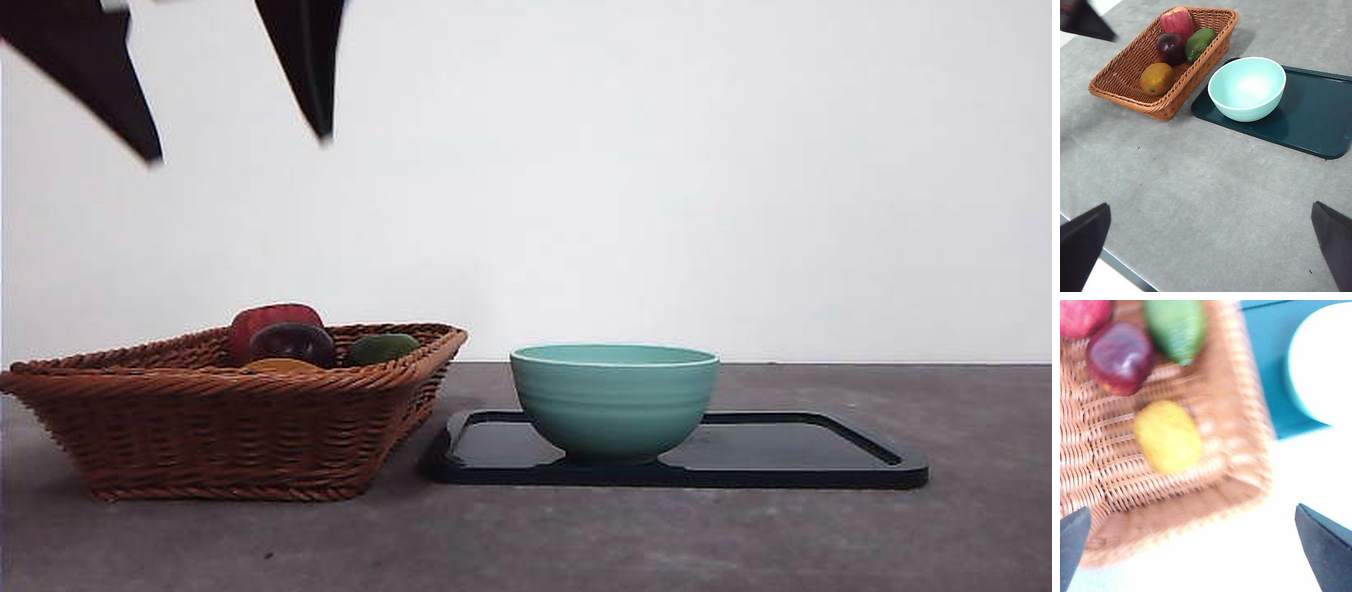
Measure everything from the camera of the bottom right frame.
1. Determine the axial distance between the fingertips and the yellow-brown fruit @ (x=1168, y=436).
It's 12.0 centimetres.
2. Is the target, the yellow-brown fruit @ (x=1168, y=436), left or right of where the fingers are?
Looks like left.
